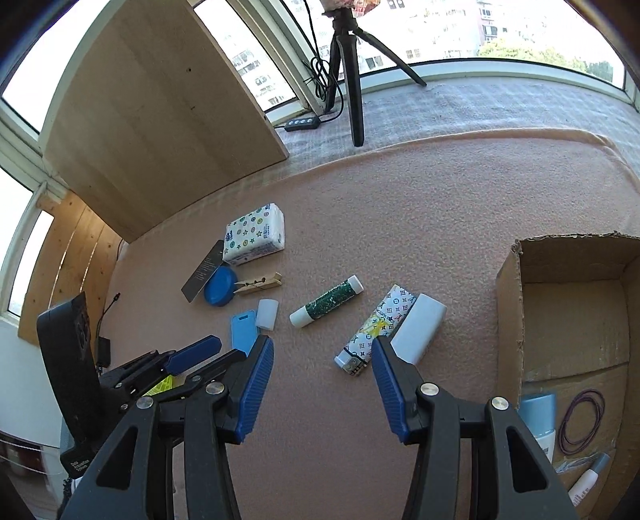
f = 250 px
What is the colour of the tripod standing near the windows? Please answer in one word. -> Black
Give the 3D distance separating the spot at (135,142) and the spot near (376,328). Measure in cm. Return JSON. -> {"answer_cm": 48.1}
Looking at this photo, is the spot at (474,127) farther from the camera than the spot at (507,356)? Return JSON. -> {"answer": true}
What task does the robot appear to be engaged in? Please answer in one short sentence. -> The robot appears to be picking up small items from the covered surface and placing them in a box.
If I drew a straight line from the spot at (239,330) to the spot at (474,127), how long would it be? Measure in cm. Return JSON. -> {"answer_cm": 38.0}
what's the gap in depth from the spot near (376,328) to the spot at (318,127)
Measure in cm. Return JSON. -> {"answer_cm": 16.2}
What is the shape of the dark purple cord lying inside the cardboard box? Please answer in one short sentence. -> The cord is coiled into a rounded loop.
